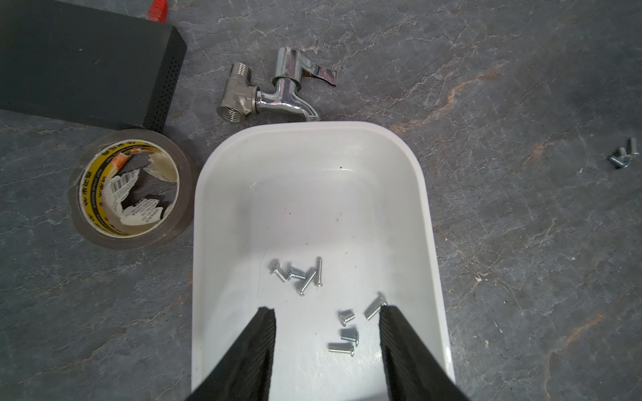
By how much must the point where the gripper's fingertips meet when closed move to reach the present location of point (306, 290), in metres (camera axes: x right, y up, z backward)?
(-0.016, -0.032, -0.110)

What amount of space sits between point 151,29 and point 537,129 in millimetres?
419

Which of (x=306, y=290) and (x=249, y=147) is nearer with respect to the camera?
(x=249, y=147)

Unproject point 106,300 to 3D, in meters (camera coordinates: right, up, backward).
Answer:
(-0.188, -0.086, -0.194)

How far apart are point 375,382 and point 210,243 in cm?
18.0

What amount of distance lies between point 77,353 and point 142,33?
0.878ft

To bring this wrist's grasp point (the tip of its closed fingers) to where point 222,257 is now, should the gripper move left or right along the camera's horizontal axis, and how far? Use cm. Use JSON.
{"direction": "left", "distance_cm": 7.8}

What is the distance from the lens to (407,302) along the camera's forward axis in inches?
7.43

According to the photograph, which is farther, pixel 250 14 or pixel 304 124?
pixel 250 14

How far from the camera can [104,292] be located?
0.19 metres

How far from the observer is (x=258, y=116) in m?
0.23

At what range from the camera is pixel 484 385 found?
0.673 ft

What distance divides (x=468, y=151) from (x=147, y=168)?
1.043 ft

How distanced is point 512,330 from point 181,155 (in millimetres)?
346

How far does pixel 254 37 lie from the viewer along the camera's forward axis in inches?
9.75

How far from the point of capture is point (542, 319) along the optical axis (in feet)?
0.72

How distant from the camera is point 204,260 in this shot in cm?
14.6

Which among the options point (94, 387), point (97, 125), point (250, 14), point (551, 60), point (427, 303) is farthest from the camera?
point (551, 60)

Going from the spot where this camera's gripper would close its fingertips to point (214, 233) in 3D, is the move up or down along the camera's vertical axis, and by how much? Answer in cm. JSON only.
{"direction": "up", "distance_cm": 2.4}

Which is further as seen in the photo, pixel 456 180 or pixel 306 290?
pixel 456 180

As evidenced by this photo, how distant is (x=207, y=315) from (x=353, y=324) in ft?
0.40

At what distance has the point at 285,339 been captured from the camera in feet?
0.65

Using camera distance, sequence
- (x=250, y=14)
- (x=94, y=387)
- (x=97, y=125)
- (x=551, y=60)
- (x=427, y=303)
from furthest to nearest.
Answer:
(x=551, y=60)
(x=250, y=14)
(x=97, y=125)
(x=94, y=387)
(x=427, y=303)

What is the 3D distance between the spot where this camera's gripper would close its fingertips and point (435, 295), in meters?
0.10

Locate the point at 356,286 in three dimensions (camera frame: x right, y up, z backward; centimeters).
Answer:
(3.1, -8.0, -20.8)

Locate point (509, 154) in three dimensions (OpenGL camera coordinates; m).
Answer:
(0.207, 0.041, -0.249)

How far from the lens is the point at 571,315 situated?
22.4 centimetres
